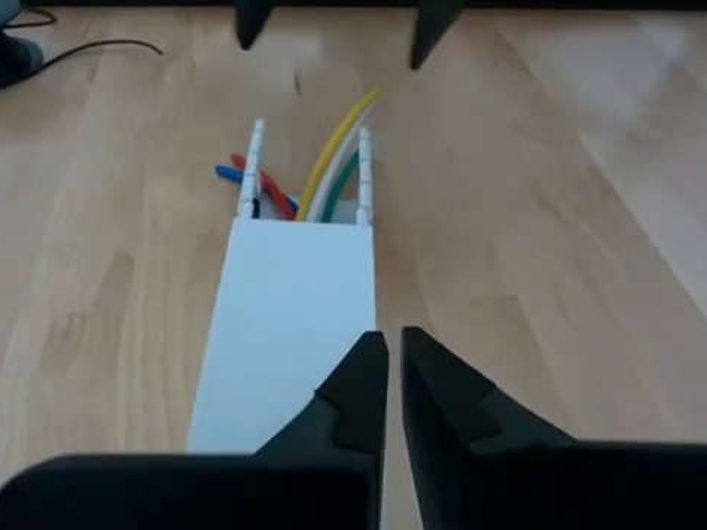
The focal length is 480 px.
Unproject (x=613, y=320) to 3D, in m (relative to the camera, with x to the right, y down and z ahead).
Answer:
(0.116, 0.025, 0.216)

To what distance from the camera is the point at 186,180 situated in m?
0.24

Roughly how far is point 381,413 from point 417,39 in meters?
0.17

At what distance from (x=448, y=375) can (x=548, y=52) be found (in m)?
0.35

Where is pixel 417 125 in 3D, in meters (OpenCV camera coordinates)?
(0.038, -0.083, 0.291)

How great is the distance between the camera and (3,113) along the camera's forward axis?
0.26 m

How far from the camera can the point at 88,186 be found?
0.773ft

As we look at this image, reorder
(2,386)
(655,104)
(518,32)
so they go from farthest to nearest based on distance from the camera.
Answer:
(518,32) > (655,104) > (2,386)

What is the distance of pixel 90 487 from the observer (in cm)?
3.4

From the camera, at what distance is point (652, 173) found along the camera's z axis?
285mm

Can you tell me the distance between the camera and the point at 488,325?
0.680 feet

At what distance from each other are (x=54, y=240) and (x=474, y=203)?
204 millimetres

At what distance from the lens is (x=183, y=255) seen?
21.5cm

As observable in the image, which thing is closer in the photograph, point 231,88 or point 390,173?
point 390,173

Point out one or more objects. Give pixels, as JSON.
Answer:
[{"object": "plain white cover", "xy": [288, 326]}]

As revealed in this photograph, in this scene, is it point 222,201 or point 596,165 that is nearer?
point 222,201

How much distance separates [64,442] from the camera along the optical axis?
0.518 ft

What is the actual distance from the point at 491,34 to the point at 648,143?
14.2cm
